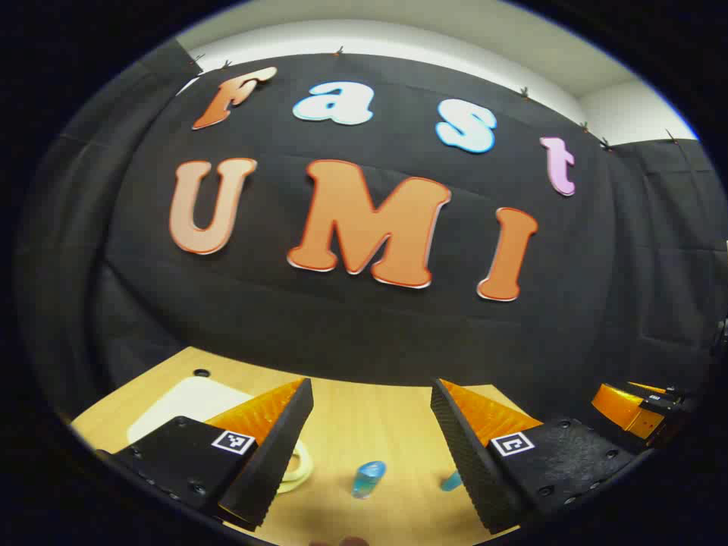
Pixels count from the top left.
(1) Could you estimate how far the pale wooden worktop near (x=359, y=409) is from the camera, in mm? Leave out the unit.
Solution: 561
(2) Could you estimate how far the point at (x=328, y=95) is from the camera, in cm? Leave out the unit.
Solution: 53.7
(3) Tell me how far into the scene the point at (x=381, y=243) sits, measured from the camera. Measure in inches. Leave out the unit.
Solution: 22.0
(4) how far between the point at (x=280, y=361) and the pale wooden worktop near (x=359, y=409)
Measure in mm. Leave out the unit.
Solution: 281
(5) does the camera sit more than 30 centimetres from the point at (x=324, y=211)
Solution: Yes
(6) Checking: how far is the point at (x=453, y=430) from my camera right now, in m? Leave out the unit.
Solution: 0.090
